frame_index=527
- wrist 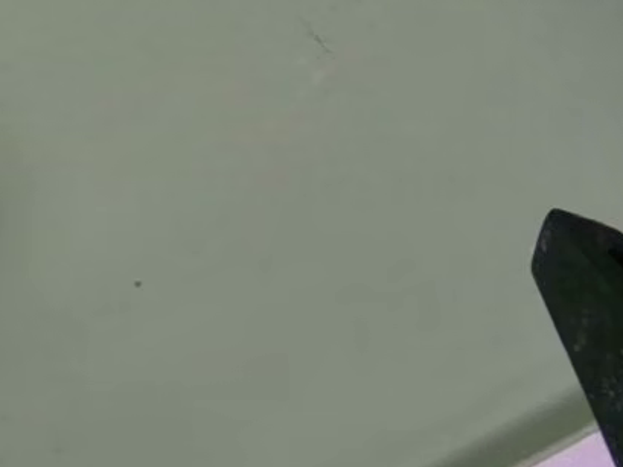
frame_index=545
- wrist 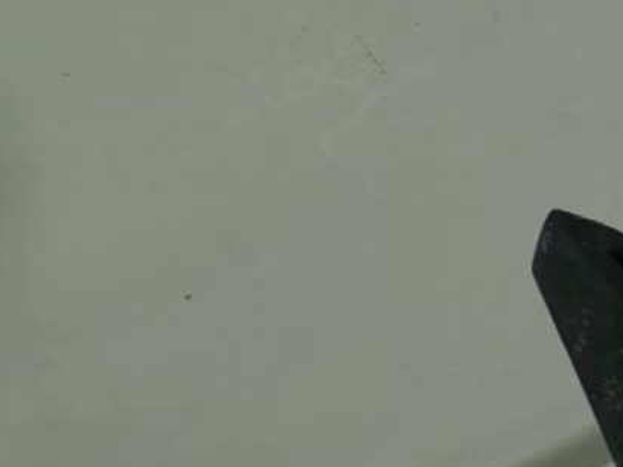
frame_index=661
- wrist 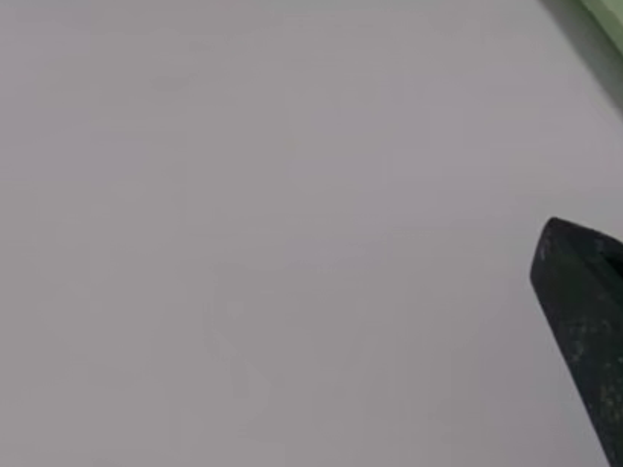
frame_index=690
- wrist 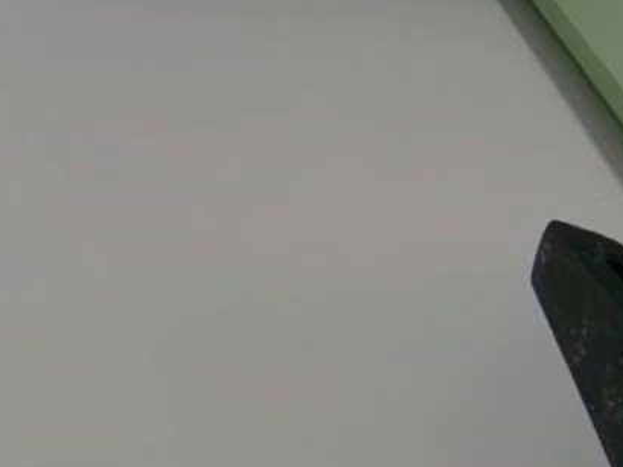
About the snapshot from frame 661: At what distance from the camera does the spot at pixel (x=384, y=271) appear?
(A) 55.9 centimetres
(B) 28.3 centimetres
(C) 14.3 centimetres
(B) 28.3 centimetres
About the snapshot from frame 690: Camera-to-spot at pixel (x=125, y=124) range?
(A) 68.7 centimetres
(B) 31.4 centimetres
(B) 31.4 centimetres
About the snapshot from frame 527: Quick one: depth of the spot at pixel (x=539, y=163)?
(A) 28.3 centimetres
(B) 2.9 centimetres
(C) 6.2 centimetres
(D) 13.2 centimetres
(A) 28.3 centimetres
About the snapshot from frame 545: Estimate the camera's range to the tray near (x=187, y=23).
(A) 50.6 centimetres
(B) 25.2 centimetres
(B) 25.2 centimetres
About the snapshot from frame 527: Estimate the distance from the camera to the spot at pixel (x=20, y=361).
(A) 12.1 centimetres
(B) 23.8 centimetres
(B) 23.8 centimetres
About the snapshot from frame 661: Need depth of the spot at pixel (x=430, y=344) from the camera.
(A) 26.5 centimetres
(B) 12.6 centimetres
(A) 26.5 centimetres
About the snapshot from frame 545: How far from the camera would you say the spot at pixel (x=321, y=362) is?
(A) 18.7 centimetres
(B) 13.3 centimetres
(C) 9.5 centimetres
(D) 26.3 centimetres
(D) 26.3 centimetres
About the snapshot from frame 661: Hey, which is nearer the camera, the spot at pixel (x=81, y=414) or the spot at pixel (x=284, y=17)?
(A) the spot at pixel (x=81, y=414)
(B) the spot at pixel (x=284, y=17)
(A) the spot at pixel (x=81, y=414)
